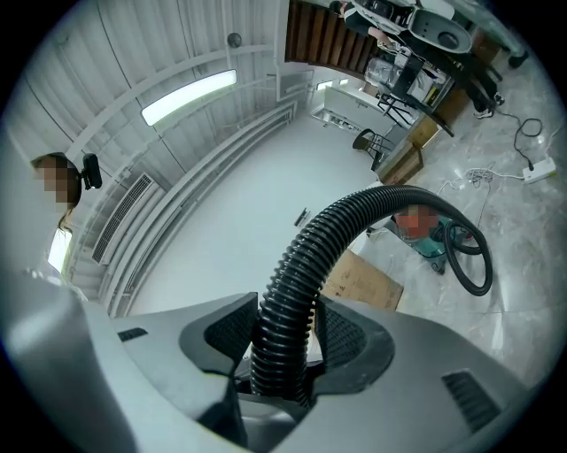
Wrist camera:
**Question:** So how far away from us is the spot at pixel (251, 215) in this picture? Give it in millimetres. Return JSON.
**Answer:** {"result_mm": 1857}

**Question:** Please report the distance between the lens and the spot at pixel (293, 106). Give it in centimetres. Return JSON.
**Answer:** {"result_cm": 240.7}

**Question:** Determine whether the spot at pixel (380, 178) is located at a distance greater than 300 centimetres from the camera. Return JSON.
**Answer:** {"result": false}

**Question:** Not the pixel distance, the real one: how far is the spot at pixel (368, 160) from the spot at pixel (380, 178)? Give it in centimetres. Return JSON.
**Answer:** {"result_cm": 70.0}

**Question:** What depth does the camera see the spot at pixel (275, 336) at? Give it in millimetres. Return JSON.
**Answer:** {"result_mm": 76}

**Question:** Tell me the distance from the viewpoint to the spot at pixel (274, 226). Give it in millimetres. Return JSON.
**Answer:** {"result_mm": 1824}

